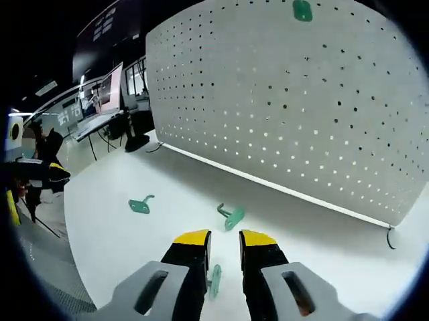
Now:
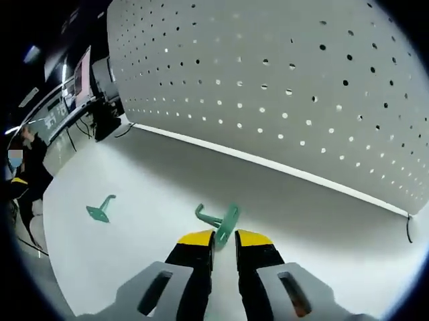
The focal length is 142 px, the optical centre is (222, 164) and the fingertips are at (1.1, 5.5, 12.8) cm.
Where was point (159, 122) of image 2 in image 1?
[185, 144]
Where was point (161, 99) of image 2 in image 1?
[188, 125]
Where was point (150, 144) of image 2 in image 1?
[178, 161]
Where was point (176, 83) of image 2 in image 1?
[200, 111]
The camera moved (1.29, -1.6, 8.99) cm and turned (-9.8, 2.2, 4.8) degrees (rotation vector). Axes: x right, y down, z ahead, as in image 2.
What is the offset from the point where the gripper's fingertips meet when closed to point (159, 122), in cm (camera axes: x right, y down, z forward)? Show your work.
In image 1: (185, 144)
Lens distortion: too large to triangulate
Estimated depth ≈ 23.8 cm
Right of the camera ≈ -11.8 cm
Down from the camera ≈ -7.9 cm
Offset = (right, down, depth) − fingertips = (-11.8, -7.9, 23.8) − (1.1, 5.5, 12.8) = (-12.9, -13.4, 11.0) cm
Would closing now pinch that exact spot? no
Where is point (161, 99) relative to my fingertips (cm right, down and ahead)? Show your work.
In image 1: (188, 125)
Lens distortion: too large to triangulate
Estimated depth ≈ 19.7 cm
Right of the camera ≈ -9.9 cm
Down from the camera ≈ -10.4 cm
Offset = (right, down, depth) − fingertips = (-9.9, -10.4, 19.7) − (1.1, 5.5, 12.8) = (-11.0, -15.9, 6.9) cm
Would closing now pinch that exact spot? no
